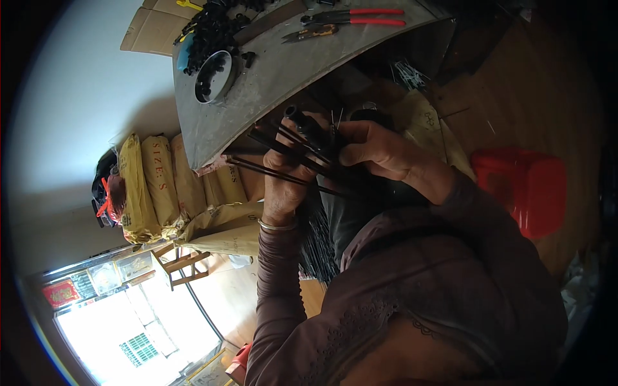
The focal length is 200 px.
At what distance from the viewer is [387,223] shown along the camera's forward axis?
36.4 cm

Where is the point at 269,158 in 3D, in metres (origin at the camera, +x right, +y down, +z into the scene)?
(-0.049, -0.038, 0.225)

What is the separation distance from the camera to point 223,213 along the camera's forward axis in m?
1.09

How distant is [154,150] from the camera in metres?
0.95

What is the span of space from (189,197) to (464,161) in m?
1.56

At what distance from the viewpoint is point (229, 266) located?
5.626 feet

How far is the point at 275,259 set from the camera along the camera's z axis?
0.30 m

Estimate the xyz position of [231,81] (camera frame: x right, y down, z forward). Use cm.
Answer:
(-18.5, -25.1, 37.6)

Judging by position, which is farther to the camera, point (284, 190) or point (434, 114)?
point (434, 114)

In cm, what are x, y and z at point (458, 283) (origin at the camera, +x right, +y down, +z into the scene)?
(14.9, 9.4, 14.3)

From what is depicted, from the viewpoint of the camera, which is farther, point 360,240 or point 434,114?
point 434,114

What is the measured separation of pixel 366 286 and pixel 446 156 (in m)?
0.98

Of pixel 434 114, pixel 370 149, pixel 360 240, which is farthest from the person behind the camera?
pixel 434 114

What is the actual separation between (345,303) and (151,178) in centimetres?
124.9

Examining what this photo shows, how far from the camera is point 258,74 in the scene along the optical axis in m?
0.36

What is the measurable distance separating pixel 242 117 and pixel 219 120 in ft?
0.26

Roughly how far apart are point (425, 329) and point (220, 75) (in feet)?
2.09

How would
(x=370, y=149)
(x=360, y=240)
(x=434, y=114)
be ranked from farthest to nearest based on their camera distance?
1. (x=434, y=114)
2. (x=360, y=240)
3. (x=370, y=149)

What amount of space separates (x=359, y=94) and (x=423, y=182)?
90.6 cm

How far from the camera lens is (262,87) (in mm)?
356

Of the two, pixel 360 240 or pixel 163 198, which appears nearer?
pixel 360 240

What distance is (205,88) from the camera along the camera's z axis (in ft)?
1.37

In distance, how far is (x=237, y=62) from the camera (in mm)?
374
